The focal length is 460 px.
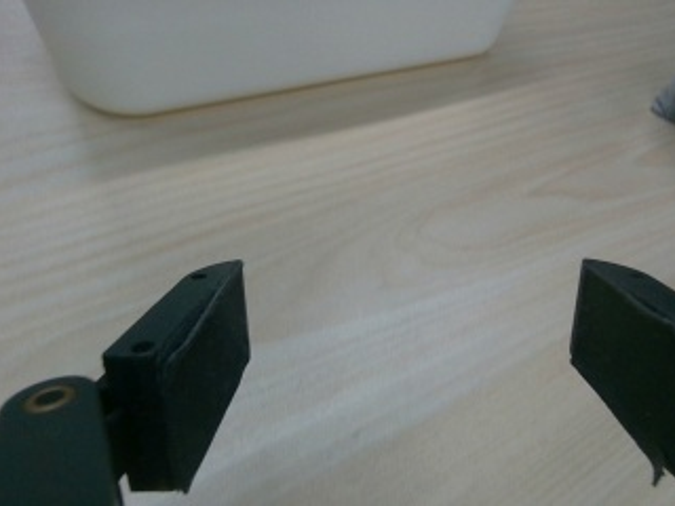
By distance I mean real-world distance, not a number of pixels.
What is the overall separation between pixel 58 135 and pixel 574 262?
0.246m

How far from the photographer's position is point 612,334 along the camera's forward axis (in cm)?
7.9

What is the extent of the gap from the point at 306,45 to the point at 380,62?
0.051 metres

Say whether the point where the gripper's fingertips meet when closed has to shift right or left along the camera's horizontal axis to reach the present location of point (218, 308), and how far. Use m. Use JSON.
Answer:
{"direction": "left", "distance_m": 0.040}

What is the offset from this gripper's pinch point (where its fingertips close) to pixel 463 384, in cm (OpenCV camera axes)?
(2.8, 4.2, 5.7)

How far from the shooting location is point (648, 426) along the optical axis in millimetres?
71

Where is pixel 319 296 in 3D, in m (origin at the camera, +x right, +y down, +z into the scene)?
(-0.007, 0.017, 0.185)

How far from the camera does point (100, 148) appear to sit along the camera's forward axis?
0.708 feet

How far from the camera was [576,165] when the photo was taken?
0.822 ft

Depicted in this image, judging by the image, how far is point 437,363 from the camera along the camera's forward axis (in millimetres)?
173

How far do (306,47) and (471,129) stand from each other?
0.101 meters

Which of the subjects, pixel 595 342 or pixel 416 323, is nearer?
pixel 595 342

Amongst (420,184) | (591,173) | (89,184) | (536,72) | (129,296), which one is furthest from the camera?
(536,72)

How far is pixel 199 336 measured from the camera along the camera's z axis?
76mm

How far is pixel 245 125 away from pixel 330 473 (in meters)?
0.168

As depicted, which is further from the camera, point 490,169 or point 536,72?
point 536,72

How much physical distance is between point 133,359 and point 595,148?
0.915 feet

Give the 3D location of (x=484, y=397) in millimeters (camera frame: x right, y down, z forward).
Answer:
(55, 54, 167)

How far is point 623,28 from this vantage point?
14.26 inches

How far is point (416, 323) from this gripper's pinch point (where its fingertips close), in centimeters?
7.4

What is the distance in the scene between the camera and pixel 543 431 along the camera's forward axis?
6.37 inches

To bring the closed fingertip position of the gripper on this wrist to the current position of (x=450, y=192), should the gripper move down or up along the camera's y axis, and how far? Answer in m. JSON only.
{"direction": "up", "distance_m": 0.038}

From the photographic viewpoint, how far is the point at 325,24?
221mm

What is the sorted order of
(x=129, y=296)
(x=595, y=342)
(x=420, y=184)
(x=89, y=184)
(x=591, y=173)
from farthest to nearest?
(x=591, y=173), (x=420, y=184), (x=89, y=184), (x=129, y=296), (x=595, y=342)

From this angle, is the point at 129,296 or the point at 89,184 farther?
the point at 89,184

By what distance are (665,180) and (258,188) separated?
9.17 inches

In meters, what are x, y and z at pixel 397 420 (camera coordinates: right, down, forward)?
(0.021, 0.059, 0.159)
